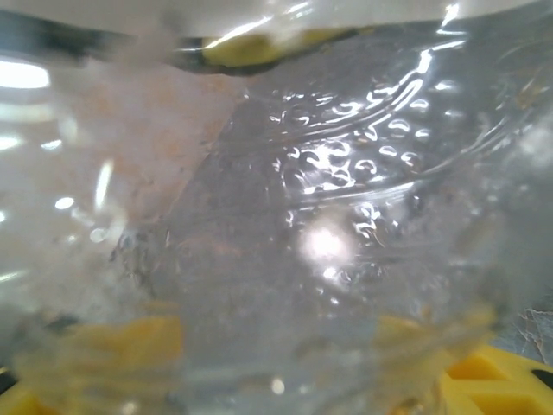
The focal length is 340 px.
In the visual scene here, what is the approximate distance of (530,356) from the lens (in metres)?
0.170

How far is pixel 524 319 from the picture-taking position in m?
0.178

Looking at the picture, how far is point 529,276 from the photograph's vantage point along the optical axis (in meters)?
0.184

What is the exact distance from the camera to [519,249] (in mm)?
193

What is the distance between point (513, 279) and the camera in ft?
0.618

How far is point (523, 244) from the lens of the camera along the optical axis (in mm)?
193

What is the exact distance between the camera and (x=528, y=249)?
19.0 centimetres

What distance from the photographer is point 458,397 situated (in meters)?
0.057
